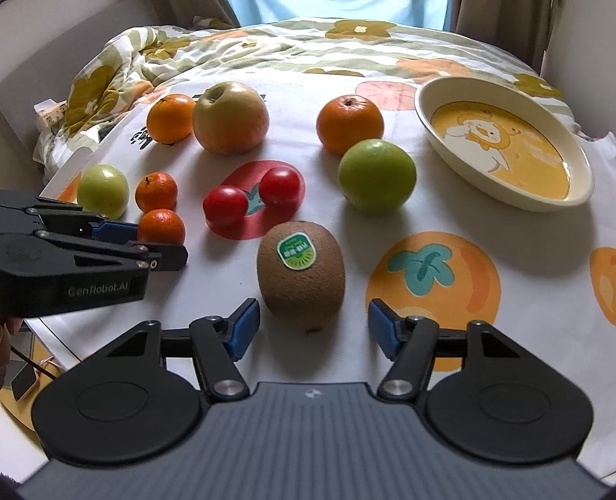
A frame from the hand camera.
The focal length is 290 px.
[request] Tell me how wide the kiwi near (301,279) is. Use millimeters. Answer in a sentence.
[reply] It measures about 48 mm.
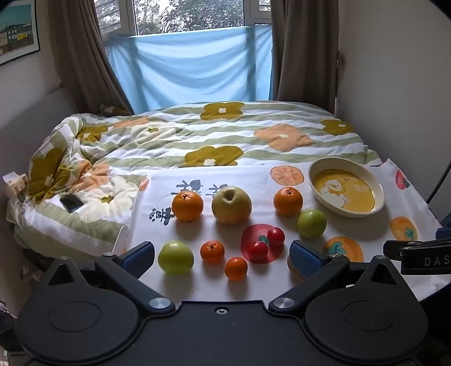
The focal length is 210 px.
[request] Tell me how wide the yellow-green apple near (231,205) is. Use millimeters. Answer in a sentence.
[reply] It measures about 73 mm.
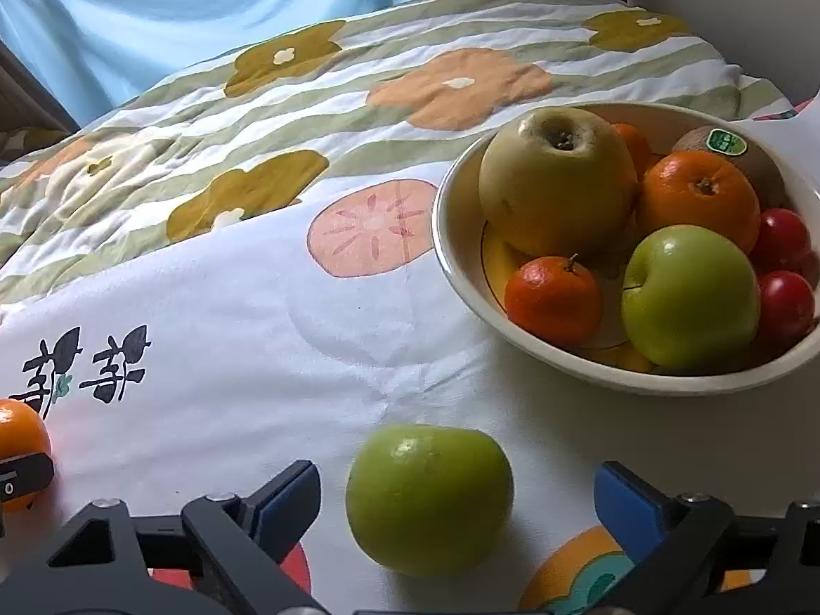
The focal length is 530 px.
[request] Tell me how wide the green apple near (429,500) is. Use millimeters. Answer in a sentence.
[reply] It measures about 51 mm.
